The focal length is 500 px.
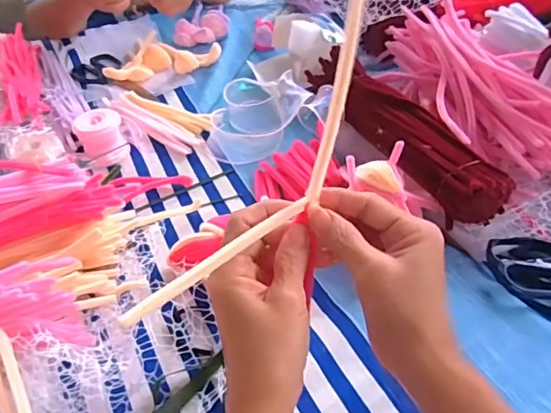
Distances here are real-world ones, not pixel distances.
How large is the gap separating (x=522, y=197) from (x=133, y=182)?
40.9cm

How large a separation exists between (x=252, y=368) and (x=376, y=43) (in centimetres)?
57.1

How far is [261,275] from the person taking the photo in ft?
1.035

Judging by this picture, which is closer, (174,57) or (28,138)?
(28,138)

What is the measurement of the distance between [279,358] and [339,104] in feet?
0.479

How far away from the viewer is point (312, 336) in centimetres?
41.7

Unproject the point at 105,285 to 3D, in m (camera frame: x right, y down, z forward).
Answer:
(-0.145, 0.067, 0.429)

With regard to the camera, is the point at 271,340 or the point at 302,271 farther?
the point at 302,271

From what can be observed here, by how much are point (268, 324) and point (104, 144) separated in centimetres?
41.4

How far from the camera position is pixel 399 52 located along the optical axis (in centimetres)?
66.4

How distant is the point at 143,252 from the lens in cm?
49.6

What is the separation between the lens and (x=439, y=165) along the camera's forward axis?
0.463 m

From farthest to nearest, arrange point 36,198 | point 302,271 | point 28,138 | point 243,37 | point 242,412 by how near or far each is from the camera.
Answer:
1. point 243,37
2. point 28,138
3. point 36,198
4. point 302,271
5. point 242,412

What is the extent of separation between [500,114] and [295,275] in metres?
0.348

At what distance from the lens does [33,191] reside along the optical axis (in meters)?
0.429

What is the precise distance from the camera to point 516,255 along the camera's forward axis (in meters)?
0.457

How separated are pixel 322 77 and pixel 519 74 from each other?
0.752 feet

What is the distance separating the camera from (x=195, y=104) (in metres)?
0.691

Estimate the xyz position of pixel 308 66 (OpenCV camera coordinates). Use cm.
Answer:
(4.5, -19.2, 68.1)

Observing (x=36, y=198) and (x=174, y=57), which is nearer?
(x=36, y=198)

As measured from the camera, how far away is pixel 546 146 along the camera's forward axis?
0.476 m

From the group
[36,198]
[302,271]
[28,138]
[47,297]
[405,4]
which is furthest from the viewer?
[405,4]

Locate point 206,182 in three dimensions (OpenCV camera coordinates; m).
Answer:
(-0.079, -0.027, 0.571)
